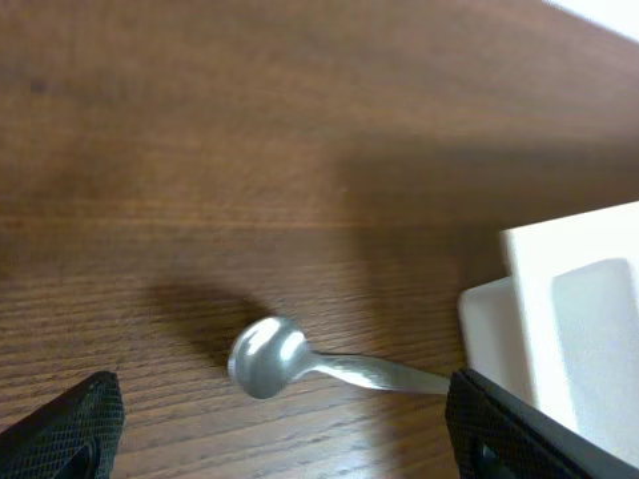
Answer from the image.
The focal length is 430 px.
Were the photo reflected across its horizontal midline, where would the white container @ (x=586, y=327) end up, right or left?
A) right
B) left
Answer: A) right
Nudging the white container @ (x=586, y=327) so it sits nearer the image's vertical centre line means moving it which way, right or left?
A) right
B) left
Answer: B) left
